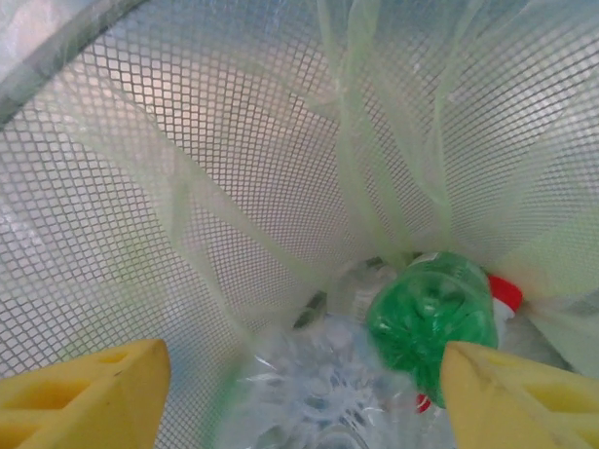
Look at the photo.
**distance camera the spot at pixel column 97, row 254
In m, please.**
0.149

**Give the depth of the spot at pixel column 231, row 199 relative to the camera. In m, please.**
0.174

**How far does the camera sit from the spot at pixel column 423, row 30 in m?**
0.119

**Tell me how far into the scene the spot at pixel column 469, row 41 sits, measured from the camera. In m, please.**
0.119

